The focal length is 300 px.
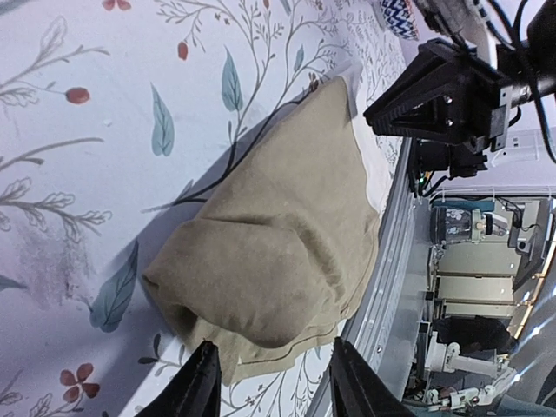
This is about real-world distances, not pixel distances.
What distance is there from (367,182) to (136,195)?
238mm

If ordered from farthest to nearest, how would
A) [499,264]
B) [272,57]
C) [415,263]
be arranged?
1. [499,264]
2. [415,263]
3. [272,57]

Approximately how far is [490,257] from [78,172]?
5332 millimetres

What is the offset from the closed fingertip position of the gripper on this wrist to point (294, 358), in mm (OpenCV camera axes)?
(11, 44, 73)

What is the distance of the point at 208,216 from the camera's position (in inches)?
4.16

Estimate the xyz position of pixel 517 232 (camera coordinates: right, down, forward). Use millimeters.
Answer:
(776, 91, 730)

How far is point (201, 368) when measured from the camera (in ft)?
0.239

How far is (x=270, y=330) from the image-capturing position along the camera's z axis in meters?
0.094

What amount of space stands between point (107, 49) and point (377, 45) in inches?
15.61

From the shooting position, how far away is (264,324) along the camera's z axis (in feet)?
0.307

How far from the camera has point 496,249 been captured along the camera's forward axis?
12.684 ft

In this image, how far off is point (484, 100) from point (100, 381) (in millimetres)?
260

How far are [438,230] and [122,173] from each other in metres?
0.867

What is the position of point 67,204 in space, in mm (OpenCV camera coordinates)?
(-61, 0, 72)

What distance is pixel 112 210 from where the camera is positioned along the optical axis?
0.084m

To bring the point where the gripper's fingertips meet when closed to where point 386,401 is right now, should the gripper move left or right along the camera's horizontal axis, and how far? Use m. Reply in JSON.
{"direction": "right", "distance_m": 0.026}

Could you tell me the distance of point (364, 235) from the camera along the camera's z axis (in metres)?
0.257

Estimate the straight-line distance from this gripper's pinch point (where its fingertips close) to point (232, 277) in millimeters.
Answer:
31

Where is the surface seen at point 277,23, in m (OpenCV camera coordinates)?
(0.001, -0.112, 0.161)

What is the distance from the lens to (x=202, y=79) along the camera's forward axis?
0.378 feet

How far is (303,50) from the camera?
187 millimetres

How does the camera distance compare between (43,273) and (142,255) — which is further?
(142,255)

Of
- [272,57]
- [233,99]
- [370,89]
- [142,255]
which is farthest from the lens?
[370,89]

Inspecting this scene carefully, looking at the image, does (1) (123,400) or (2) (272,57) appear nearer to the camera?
(1) (123,400)

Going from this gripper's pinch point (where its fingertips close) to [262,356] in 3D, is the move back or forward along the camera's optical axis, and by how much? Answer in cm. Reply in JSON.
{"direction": "forward", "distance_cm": 4.8}

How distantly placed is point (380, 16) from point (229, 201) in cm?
43.7
